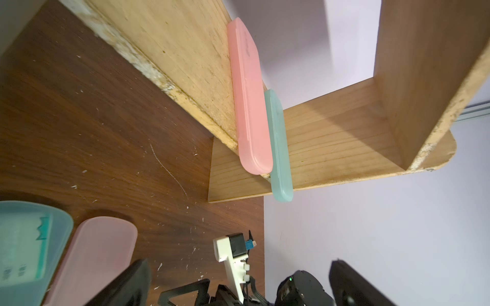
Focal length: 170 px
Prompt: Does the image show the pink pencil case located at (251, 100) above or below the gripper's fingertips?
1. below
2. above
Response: 2

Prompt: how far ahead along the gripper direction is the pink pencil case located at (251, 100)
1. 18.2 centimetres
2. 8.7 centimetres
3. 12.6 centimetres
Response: 1

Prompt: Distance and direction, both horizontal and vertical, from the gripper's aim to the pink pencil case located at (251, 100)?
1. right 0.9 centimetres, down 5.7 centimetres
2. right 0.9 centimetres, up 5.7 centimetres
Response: 2

